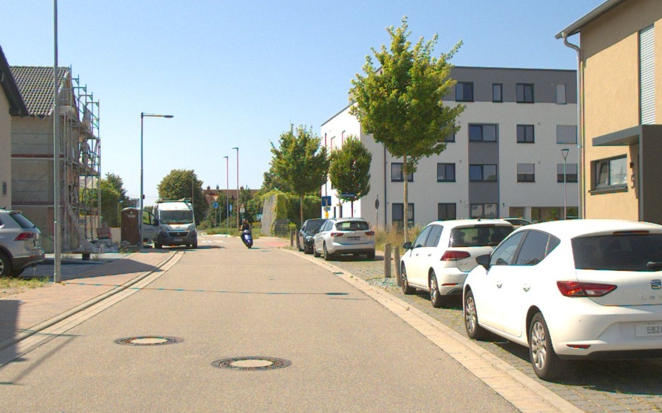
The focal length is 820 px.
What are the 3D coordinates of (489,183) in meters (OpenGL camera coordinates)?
(11.99, 1.62, -61.45)

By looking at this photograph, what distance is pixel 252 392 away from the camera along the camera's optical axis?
7180mm

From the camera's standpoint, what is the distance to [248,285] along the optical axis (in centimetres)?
1916

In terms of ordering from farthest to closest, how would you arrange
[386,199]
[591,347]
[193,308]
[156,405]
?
1. [386,199]
2. [193,308]
3. [591,347]
4. [156,405]

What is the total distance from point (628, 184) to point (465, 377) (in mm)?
13389

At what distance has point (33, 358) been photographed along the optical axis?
8.91 m

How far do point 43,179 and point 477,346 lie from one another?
3151cm

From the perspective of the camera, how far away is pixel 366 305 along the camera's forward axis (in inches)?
573

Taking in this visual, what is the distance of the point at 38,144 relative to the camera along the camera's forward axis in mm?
37367

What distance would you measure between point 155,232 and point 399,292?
28.5 m

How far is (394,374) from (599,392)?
1.96m

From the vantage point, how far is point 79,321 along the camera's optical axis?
12.0 meters

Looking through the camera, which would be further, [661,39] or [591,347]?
[661,39]

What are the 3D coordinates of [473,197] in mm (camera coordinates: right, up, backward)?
(10720, 654, -61191)

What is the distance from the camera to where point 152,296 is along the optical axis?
52.3ft

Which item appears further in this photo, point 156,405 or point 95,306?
point 95,306

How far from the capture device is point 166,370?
817cm

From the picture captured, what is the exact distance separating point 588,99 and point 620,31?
237 centimetres

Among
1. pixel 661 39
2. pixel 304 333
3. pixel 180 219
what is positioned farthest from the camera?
pixel 180 219

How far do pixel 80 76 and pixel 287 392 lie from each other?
117 ft

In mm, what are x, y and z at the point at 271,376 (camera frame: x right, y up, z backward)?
(-579, -1579, -7913)

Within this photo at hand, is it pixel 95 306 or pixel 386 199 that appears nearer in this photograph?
pixel 95 306

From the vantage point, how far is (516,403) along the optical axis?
6.92m
